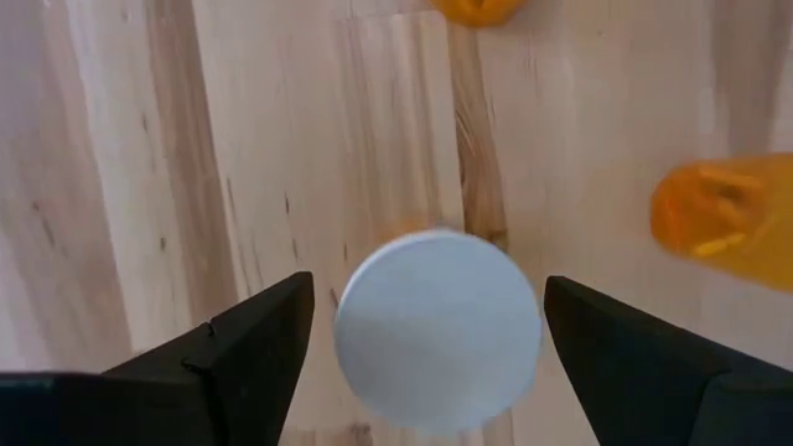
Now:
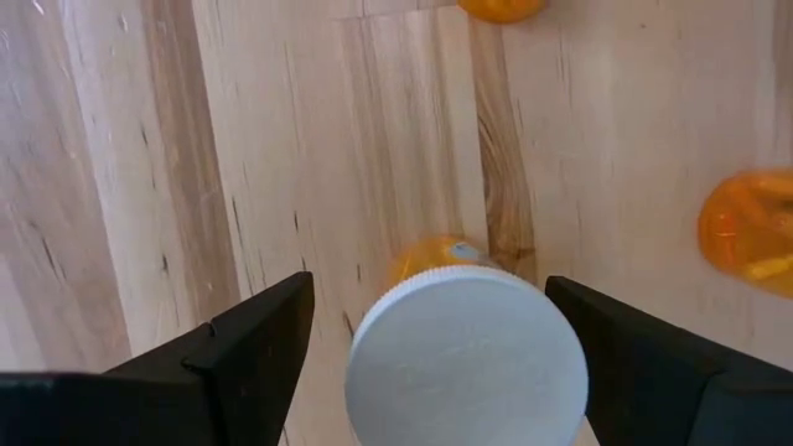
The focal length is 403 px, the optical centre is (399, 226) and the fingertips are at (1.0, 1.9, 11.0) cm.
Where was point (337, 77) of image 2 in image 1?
[328, 72]
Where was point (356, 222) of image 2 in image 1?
[343, 205]
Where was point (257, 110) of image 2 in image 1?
[252, 99]
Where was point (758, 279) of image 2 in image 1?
[702, 257]
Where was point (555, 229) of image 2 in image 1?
[525, 215]
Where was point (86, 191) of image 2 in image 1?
[87, 173]
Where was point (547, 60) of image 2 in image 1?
[516, 60]
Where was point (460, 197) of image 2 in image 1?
[438, 184]
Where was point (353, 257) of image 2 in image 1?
[340, 237]
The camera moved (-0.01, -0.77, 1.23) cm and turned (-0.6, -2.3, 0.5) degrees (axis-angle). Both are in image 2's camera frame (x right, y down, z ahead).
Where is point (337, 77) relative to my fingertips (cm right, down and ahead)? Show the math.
In image 1: (328, 72)
Lens distortion: small
Corrected for the turn = (328, 72) rotated by (0.6, 2.3, -0.5) degrees = (343, 69)
Parallax in y = 69 - 77 = -8 px, too small to triangulate
Estimated depth ≈ 13.0 cm
Right of the camera = (x - centre x) * depth / focal length = (337 - 399) * 13.0 / 403 = -2.0 cm
Down from the camera = (y - centre y) * depth / focal length = (77 - 226) * 13.0 / 403 = -4.8 cm
Offset = (right, down, depth) - fingertips = (-2.0, -4.8, 13.0) - (1.0, 1.9, 11.0) = (-3.0, -6.7, 2.0) cm
Between the fingers? no
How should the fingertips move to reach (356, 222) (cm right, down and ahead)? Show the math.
In image 1: (343, 205)
Lens distortion: small
Corrected for the turn = (343, 205) rotated by (0.6, 2.3, -0.5) degrees = (359, 201)
Parallax in y = 201 - 222 = -21 px
Pixels from centre = 201 - 226 = -25 px
Depth = (focal length * move down - pixels from centre * move ahead) / parallax = (403 * (-0.77) - (-25) * 1.23) / (-21) = (-310.31 - (-30.75)) / (-21) = -279.56 / (-21) = 13.3 cm
Right of the camera = (x - centre x) * depth / focal length = (356 - 399) * 13.3 / 403 = -1.4 cm
Down from the camera = (y - centre y) * depth / focal length = (222 - 226) * 13.3 / 403 = -0.1 cm
Offset = (right, down, depth) - fingertips = (-1.4, -0.1, 13.3) - (1.0, 1.9, 11.0) = (-2.4, -2.0, 2.3) cm
Between the fingers? no
